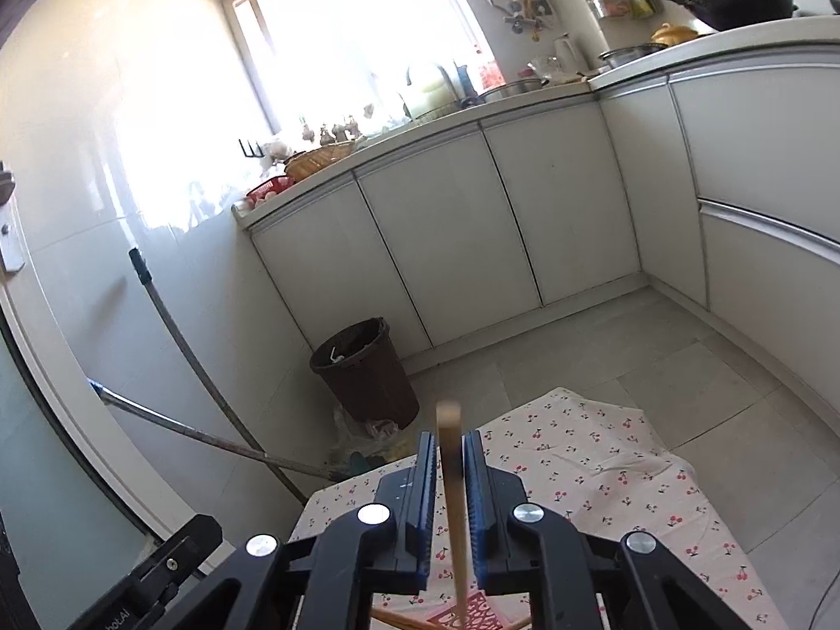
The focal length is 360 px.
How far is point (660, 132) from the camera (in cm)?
68.0
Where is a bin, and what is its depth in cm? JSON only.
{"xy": [371, 384], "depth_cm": 98.6}
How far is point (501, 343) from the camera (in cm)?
129.3
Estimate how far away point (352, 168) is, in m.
0.956
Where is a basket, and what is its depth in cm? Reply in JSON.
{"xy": [302, 166], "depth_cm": 102.3}
